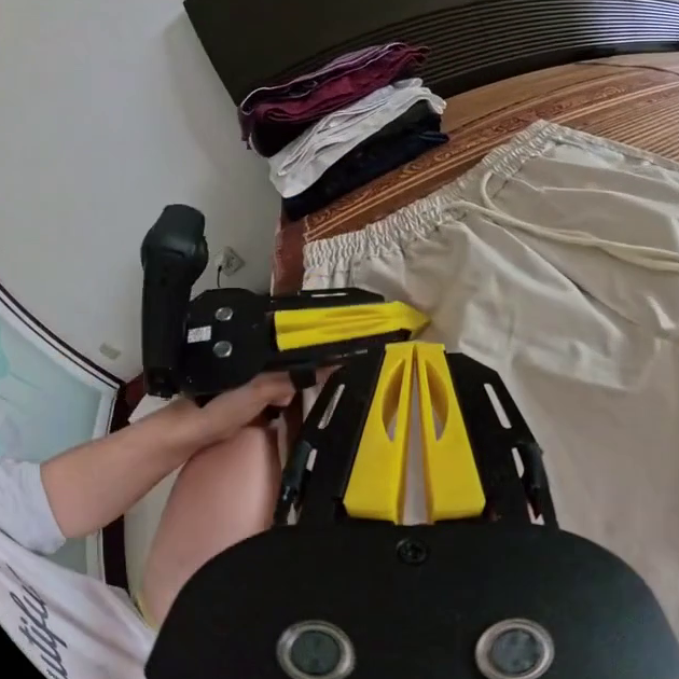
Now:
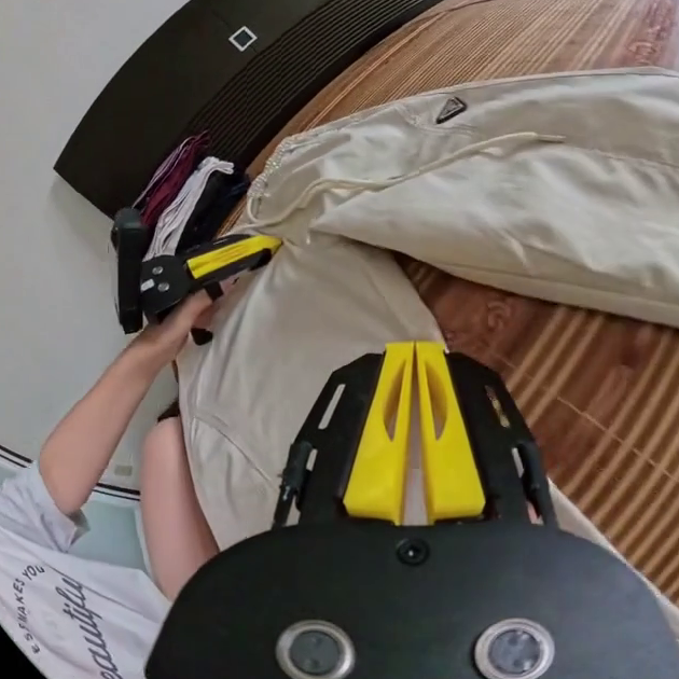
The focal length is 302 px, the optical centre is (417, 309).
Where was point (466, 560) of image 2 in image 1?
on the gripper
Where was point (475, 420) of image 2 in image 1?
on the gripper
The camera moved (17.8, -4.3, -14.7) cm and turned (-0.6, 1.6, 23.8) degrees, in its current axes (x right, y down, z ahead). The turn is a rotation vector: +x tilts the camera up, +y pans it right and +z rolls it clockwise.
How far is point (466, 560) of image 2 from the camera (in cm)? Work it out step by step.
Match in image 1: it moves with the camera, so can't triangulate
Depth ≈ 4.2 cm
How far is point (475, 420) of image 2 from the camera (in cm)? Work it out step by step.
Match in image 1: it moves with the camera, so can't triangulate
Depth ≈ 8.0 cm
